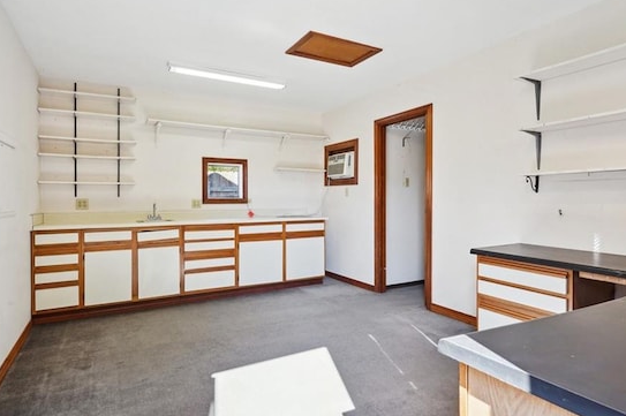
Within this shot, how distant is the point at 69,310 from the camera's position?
11.9 ft

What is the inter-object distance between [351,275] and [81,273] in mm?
3140

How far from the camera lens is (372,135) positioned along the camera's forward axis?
471cm

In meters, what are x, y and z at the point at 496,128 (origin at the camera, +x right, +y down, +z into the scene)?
(1.57, -0.68, 3.21)

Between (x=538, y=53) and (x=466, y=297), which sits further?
(x=466, y=297)

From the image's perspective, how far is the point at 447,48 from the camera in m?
3.32

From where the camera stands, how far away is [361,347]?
9.61ft

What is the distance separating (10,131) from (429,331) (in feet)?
12.1

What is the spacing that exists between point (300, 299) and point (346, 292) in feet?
2.10

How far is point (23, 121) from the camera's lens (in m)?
3.23

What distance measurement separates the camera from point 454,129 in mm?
3611

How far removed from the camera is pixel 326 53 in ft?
11.3

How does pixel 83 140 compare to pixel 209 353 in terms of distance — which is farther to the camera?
pixel 83 140

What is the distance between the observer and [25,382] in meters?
2.39

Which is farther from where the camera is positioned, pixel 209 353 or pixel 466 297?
pixel 466 297

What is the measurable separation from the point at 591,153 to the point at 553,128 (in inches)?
11.9

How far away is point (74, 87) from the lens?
414 cm

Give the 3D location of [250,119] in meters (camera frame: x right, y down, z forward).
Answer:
(-0.87, -1.25, 5.21)

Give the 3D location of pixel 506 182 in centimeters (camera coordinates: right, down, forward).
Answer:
(162, -21, 313)

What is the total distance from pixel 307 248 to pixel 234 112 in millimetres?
2098

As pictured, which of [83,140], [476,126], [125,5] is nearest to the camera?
[125,5]

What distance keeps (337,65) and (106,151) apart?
2.84 metres

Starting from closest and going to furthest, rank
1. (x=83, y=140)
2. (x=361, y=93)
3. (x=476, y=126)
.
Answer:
(x=476, y=126)
(x=83, y=140)
(x=361, y=93)
